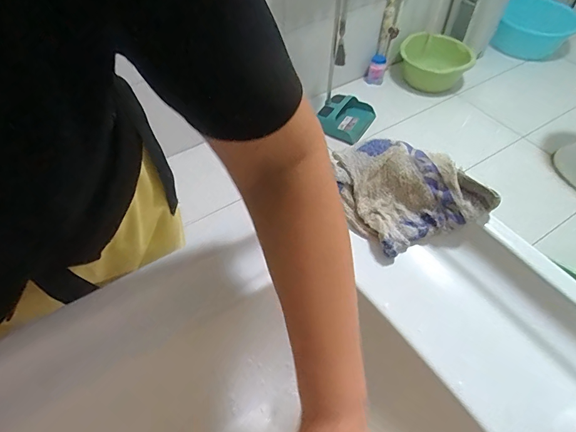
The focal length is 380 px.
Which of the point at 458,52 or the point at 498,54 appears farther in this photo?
the point at 498,54

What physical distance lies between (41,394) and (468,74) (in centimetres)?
235.6

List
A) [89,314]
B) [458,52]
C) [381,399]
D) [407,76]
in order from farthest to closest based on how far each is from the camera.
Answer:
1. [407,76]
2. [458,52]
3. [89,314]
4. [381,399]

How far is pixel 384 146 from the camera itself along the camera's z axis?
0.455 meters

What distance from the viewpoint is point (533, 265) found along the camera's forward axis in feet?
1.216

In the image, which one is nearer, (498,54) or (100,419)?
(100,419)

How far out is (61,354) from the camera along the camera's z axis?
0.395 m

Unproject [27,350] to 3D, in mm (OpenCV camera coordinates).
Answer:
(-265, 137, 384)

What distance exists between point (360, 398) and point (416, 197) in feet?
0.751

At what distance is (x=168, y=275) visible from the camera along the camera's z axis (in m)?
0.422

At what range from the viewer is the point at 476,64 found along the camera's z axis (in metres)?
2.113

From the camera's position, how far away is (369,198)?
0.441 meters

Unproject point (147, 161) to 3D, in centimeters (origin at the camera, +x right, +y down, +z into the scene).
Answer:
(-18.2, -7.0, 49.6)

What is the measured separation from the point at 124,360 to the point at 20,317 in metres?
0.119

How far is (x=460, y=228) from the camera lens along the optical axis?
0.404 metres

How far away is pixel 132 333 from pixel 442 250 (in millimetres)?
352

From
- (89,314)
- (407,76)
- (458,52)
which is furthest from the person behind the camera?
(407,76)

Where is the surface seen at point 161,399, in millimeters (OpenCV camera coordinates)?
(-138, 200, 410)

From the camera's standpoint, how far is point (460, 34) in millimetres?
2115

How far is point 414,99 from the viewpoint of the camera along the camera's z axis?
2.070 meters

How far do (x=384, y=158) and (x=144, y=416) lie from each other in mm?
389

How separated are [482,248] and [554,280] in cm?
6.7

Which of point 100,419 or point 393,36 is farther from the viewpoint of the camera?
point 393,36
